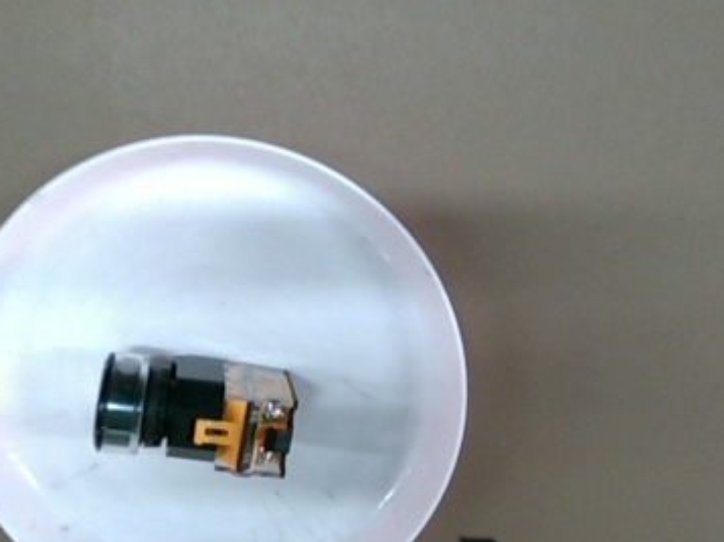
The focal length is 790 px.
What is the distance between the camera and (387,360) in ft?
0.963

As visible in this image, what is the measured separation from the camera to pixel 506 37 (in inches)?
10.95

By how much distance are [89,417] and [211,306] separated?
64 mm

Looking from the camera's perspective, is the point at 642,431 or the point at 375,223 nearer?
the point at 375,223

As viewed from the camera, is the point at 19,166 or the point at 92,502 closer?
the point at 19,166

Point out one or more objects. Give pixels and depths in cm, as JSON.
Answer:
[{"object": "pink plate", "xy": [37, 330], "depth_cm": 28.2}, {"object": "orange switch", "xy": [199, 411], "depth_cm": 25.7}]

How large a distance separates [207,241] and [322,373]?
6.5 centimetres

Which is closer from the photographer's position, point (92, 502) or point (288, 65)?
point (288, 65)

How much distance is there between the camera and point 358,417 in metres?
0.297

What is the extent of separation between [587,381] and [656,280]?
0.147 feet

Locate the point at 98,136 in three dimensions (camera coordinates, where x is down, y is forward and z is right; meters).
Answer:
(-0.049, 0.275, -0.095)

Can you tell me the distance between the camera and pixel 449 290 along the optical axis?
29.3 centimetres

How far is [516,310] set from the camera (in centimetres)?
29.6

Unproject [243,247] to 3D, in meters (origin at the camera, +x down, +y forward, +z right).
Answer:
(-0.008, 0.284, -0.043)

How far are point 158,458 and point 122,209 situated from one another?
9.7 centimetres

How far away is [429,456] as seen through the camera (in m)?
0.289

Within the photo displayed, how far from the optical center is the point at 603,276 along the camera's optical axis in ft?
0.969

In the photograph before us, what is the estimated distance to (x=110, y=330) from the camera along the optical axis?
0.286m
